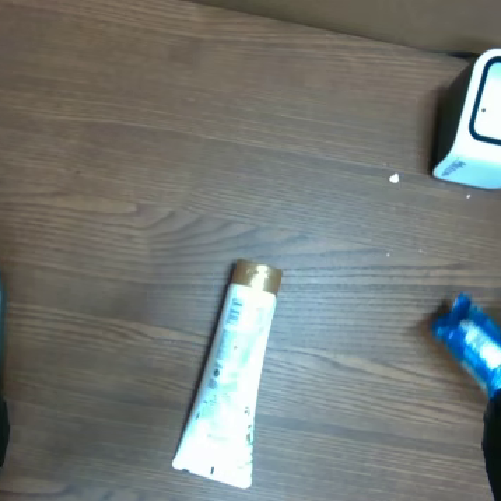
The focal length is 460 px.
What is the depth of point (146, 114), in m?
0.506
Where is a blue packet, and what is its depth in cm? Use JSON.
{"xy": [483, 350], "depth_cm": 43.2}
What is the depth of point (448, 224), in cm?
51.3
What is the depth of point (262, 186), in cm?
50.3
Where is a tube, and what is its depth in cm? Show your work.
Pixel: (213, 455)
Edges: (210, 477), (273, 268)
Apparent size = √((273 − 210)² + (477 − 268)²) = 218 px
Actual size ≈ 21.0 cm
Distance from the camera = focal length × actual size ÷ apparent size = 460 × 21.0 ÷ 218 = 44.3 cm
